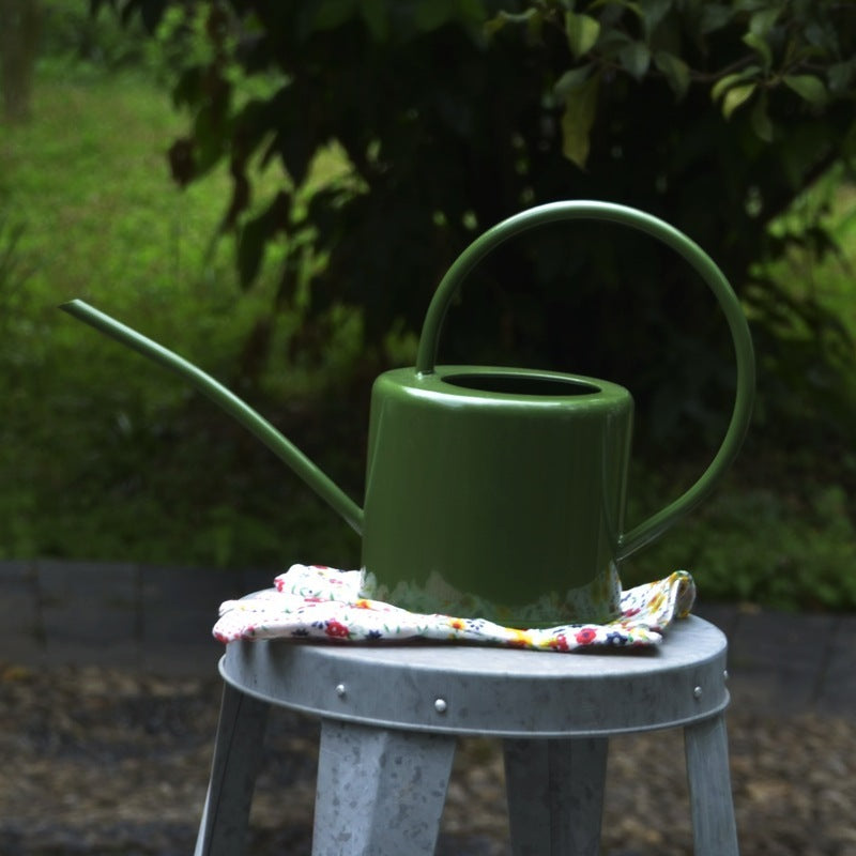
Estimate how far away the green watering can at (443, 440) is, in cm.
192.3
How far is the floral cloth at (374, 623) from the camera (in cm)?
189.6
